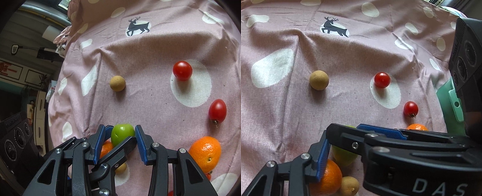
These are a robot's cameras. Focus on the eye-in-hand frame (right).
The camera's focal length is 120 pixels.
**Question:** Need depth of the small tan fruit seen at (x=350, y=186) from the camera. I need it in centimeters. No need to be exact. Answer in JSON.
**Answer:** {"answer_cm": 10}

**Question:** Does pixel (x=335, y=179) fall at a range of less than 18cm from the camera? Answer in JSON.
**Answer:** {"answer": true}

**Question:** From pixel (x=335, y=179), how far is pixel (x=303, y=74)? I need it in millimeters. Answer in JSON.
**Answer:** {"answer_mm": 131}

